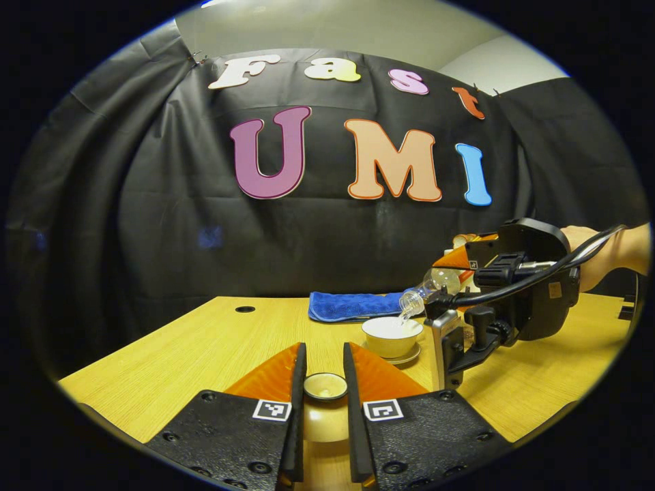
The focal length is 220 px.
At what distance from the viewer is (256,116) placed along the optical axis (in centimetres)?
57.5

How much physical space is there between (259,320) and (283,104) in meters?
0.737

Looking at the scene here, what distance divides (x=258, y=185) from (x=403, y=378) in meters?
0.619

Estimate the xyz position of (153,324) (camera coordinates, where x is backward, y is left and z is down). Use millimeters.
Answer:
(-482, 551, 282)

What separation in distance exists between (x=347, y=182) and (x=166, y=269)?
0.621m

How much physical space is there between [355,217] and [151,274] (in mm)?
649

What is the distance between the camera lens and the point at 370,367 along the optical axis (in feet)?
0.363

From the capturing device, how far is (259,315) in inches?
18.53

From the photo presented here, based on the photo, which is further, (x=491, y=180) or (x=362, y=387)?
(x=491, y=180)

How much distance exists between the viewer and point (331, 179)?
605mm

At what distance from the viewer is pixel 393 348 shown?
240mm

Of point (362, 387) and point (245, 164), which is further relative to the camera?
point (245, 164)

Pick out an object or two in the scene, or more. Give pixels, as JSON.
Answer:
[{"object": "small round teacup lid", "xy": [325, 386]}]

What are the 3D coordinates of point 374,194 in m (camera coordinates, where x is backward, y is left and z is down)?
(-0.609, -0.138, -0.168)

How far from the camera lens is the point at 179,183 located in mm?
554

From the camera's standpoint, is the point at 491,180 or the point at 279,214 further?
the point at 491,180

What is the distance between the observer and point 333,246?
635 mm

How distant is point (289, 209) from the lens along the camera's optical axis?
61.2 cm
